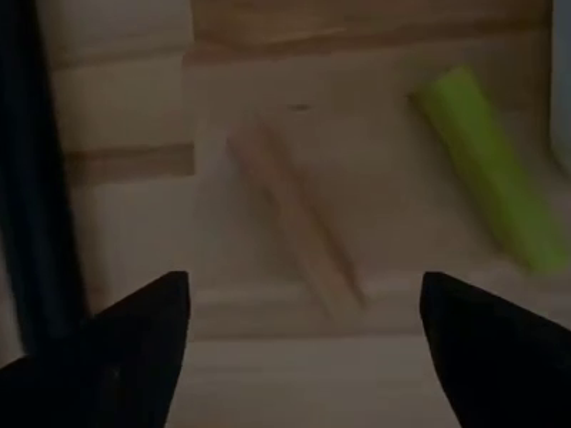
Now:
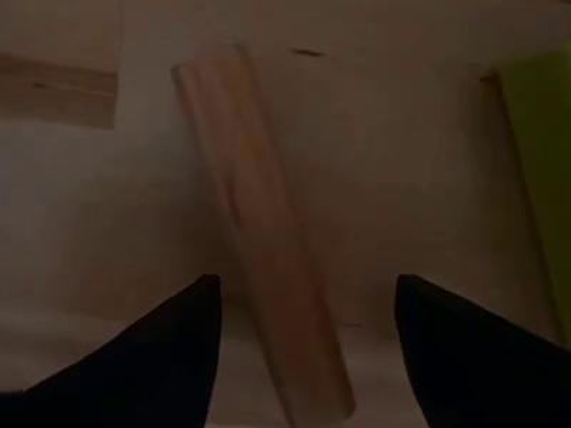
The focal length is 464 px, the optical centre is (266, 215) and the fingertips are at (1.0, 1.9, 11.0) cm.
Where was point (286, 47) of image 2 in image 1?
[285, 105]
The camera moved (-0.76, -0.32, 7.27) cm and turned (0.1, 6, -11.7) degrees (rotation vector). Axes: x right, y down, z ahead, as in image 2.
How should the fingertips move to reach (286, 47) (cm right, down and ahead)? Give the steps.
Same point in image 1: (285, 105)
Lens distortion: small
With the camera's turn undone = (285, 105) rotated by (-0.1, -6, 11.7) degrees = (259, 107)
Disparity in y = 107 − 47 = 60 px
Pixels from centre = 107 − 215 = -108 px
Depth = (focal length × move down − pixels from centre × move ahead) ÷ disparity = (464 × (-0.32) − (-108) × 7.27) ÷ 60 = (-148.48 − (-785.16)) ÷ 60 = 636.68 ÷ 60 = 10.6 cm
Right of the camera = (x − centre x) × depth ÷ focal length = (286 − 266) × 10.6 ÷ 464 = 0.5 cm
Down from the camera = (y − centre y) × depth ÷ focal length = (47 − 215) × 10.6 ÷ 464 = -3.8 cm
Offset = (right, down, depth) − fingertips = (0.5, -3.8, 10.6) − (1.0, 1.9, 11.0) = (-0.5, -5.7, -0.4) cm
Between the fingers? no
